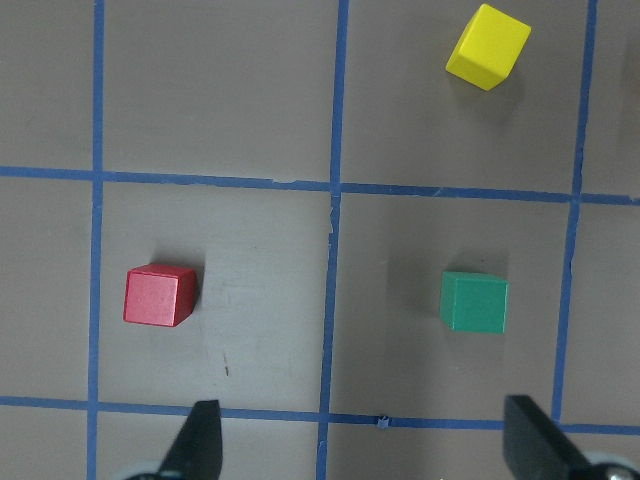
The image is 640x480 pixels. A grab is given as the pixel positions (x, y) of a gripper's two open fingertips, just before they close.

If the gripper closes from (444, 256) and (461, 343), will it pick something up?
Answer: Yes

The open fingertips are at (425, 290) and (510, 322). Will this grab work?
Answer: Yes

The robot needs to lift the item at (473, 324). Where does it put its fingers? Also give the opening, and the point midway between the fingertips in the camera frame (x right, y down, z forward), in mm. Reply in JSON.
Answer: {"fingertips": [[462, 342], [473, 256]], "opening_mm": 84, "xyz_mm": [140, 55, 446]}

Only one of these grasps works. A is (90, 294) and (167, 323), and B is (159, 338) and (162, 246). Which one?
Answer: B

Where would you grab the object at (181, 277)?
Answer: [[153, 248], [170, 336]]

